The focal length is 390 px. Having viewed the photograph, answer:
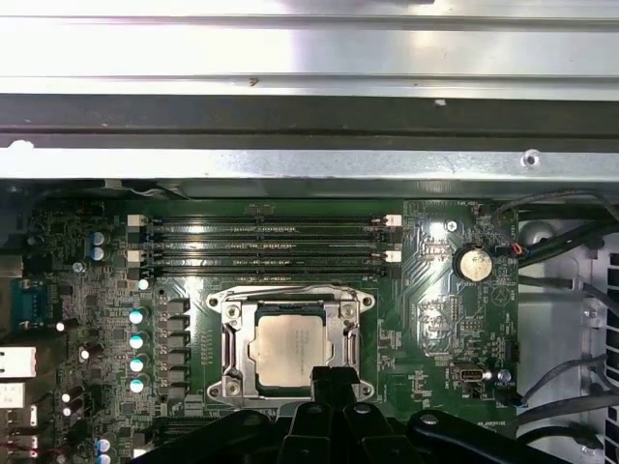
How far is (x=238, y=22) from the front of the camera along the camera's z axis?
0.26m

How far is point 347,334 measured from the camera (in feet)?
0.77

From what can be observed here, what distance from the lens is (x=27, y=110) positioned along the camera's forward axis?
0.09 meters

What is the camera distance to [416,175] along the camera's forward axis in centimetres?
8.9

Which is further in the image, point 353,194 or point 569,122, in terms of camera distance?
point 353,194

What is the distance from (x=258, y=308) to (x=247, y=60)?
0.554ft

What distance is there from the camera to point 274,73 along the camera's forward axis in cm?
26.4

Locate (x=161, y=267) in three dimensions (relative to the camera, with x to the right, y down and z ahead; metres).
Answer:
(-0.089, 0.018, 0.233)

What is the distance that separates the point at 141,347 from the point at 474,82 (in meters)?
0.28

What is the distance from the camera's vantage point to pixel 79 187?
181 mm

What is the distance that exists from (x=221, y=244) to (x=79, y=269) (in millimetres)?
89

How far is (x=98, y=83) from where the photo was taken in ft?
0.85

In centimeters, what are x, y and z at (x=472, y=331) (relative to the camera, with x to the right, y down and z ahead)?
(10.5, 6.0, 24.3)

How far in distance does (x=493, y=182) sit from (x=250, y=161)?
58mm

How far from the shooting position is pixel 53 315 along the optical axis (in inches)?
9.29

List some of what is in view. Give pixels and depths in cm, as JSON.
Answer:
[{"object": "cpu", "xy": [295, 349], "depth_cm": 23.2}]

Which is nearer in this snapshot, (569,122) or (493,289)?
(569,122)

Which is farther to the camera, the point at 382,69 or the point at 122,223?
the point at 382,69
